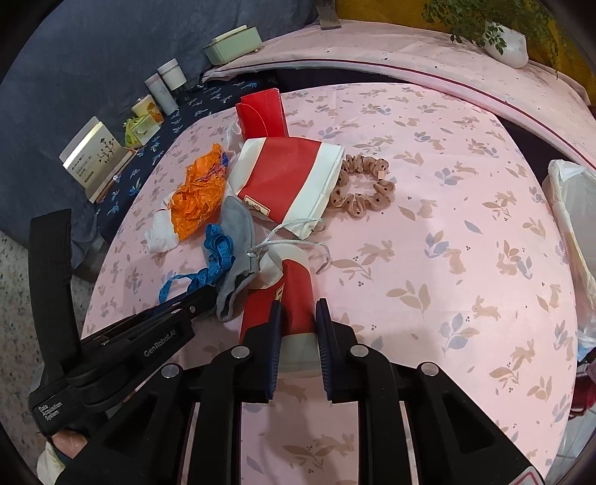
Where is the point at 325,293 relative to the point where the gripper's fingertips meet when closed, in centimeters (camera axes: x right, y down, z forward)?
(2.0, -0.3, 5.1)

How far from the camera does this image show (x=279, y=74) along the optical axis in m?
0.60

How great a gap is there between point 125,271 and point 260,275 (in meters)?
0.26

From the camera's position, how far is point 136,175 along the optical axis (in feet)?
1.57

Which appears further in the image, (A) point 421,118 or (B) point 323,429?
(A) point 421,118

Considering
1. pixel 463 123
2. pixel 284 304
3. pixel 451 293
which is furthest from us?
pixel 463 123

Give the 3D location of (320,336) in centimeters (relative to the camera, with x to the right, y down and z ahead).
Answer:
(0.9, 3.8, 9.6)

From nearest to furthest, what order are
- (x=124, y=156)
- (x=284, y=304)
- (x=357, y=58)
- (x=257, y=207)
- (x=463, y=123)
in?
(x=284, y=304) → (x=257, y=207) → (x=463, y=123) → (x=357, y=58) → (x=124, y=156)

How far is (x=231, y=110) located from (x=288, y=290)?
0.48 meters

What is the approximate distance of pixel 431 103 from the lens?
26.6cm

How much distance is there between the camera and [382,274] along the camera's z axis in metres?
0.17

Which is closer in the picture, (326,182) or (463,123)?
(326,182)

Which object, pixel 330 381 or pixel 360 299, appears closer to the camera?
pixel 330 381

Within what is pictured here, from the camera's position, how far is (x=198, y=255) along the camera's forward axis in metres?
0.24

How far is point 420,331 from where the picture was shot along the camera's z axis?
5.68 inches

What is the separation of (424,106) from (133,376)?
0.44 metres

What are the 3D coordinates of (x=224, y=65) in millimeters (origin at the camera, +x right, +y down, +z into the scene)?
(-268, -663, 599)

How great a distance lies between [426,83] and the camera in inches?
11.20

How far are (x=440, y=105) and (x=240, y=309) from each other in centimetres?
40.2

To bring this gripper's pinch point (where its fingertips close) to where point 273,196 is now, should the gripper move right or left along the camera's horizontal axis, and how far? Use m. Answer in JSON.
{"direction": "left", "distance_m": 0.022}

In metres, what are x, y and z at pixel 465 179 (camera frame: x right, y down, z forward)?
(0.175, -0.076, 0.190)

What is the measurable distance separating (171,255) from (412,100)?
0.42m

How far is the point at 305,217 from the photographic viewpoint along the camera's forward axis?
0.18 meters

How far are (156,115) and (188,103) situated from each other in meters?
0.13

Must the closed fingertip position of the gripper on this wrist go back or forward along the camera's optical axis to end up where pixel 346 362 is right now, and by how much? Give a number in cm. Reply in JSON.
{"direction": "back", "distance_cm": 5.3}

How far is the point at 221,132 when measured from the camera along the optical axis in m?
0.38

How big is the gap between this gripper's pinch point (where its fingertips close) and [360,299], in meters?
0.06
